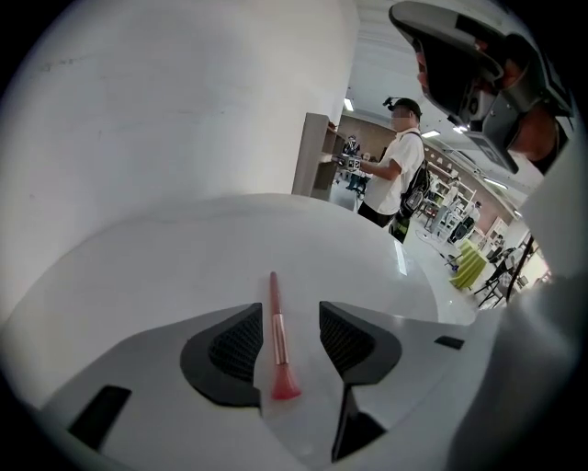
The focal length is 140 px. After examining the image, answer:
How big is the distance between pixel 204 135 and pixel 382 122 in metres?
5.535

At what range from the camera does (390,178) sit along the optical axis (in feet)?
2.282

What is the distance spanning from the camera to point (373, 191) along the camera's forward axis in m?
0.819

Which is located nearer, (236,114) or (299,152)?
(236,114)

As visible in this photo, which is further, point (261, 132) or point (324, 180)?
point (324, 180)

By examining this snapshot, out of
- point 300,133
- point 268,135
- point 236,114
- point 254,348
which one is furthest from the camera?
point 300,133

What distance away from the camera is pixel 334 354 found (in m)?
0.064

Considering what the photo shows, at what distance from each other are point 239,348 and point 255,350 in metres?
0.024

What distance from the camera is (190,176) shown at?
30.2 centimetres

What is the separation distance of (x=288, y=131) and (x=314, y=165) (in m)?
0.254

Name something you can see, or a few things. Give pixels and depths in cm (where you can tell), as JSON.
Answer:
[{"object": "rose-gold ferrule", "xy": [277, 335]}, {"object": "white shirt", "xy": [381, 192], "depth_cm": 76.9}]

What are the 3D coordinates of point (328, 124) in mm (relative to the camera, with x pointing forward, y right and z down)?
(701, 240, -688)

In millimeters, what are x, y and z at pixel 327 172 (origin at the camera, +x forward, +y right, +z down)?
(1293, 382, -640)

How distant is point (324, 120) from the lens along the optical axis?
62.3 centimetres

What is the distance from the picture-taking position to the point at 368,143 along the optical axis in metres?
3.826

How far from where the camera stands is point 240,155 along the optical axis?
41.9 centimetres

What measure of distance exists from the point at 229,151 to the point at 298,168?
0.518 m

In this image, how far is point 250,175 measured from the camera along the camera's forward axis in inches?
20.20
